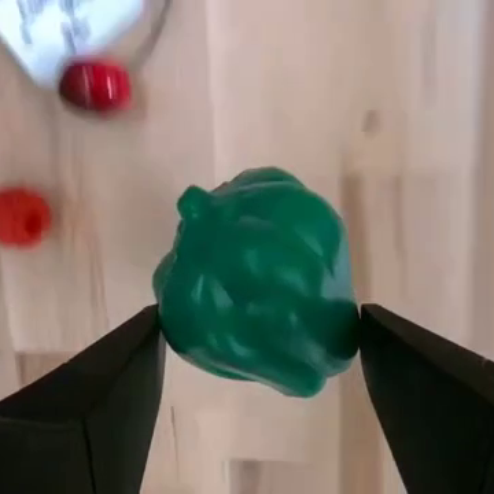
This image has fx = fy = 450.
Which side of the glossy green toy pepper at pixel (x=251, y=279), left or right as the camera sees it, would you poke so that it slides farther from the red cherry at pixel (x=96, y=81)? Answer in JSON. Answer: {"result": "left"}
If the glossy green toy pepper at pixel (x=251, y=279) gets picked up only if it is not farther from the camera than the red cherry at pixel (x=96, y=81), does the glossy green toy pepper at pixel (x=251, y=279) get picked up? Answer in JSON. Answer: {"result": "yes"}
In a depth map where nearer surfaces are rendered brighter, which of the red cherry at pixel (x=96, y=81) or the glossy green toy pepper at pixel (x=251, y=279) would appear brighter? Answer in JSON. Answer: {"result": "the glossy green toy pepper"}
Suppose someone exchanges the positions of the red cherry at pixel (x=96, y=81) and the glossy green toy pepper at pixel (x=251, y=279); where would the glossy green toy pepper at pixel (x=251, y=279) sit relative to the red cherry at pixel (x=96, y=81) in the photo, right or left? Answer in JSON. Answer: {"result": "left"}
